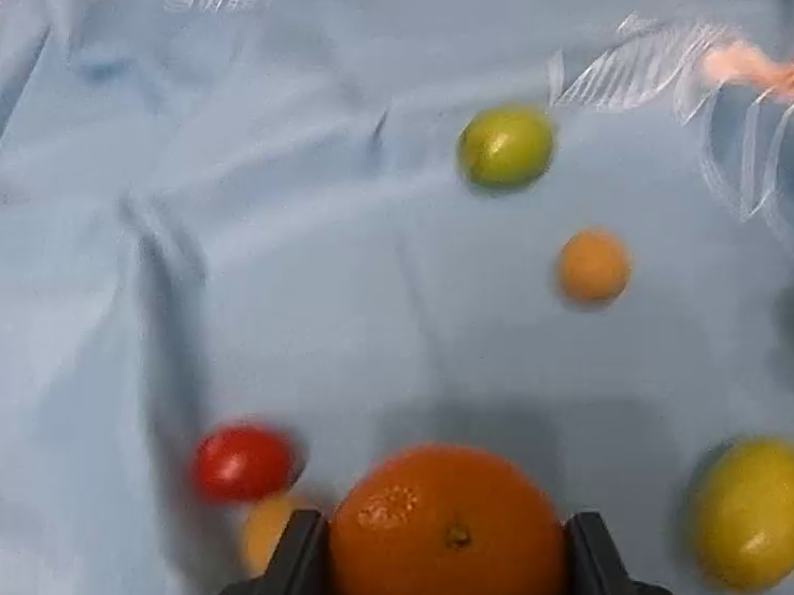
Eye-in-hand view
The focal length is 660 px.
(1) Point to the green fruit. Answer in JSON.
Solution: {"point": [507, 147]}
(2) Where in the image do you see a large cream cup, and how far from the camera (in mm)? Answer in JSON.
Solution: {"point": null, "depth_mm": null}
(3) Give your best guess for how wide the small tan fruit seen at <593, 268> is. Answer in mm. Roughly is fine. Answer in JSON.
Solution: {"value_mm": 27}
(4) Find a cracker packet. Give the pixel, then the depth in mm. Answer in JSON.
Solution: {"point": null, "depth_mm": null}
(5) Locate a yellow-green fruit and estimate the distance from the camera (mm). Answer in JSON.
Solution: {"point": [755, 513], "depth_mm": 151}
